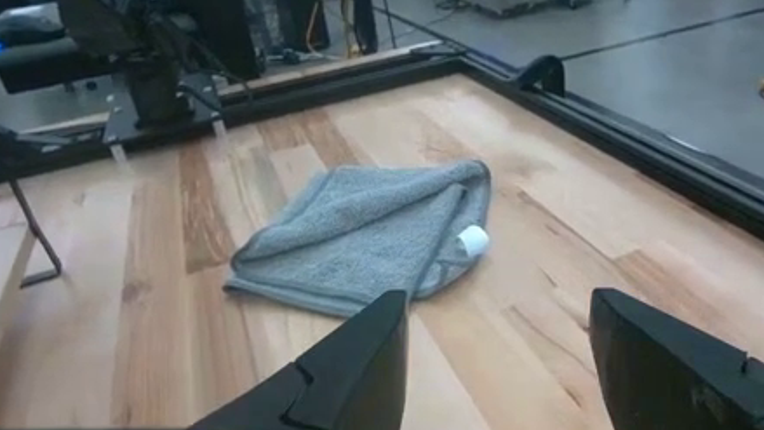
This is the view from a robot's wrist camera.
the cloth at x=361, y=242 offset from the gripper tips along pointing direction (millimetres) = 272
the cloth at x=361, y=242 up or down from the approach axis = down
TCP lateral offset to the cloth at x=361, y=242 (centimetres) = left: 7.1
